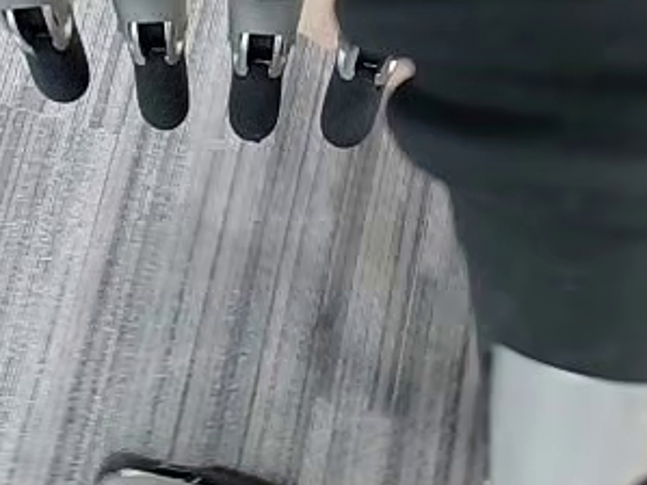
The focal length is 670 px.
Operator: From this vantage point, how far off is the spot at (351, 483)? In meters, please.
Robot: Roughly 0.589 meters
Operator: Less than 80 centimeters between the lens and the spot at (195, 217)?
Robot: Yep
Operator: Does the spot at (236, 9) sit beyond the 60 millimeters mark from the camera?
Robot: Yep
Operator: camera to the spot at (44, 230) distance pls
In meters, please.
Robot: Roughly 0.568 meters
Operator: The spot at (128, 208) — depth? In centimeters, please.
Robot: Roughly 59.5 centimeters
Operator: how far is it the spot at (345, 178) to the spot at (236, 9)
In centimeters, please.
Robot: Roughly 50.5 centimeters
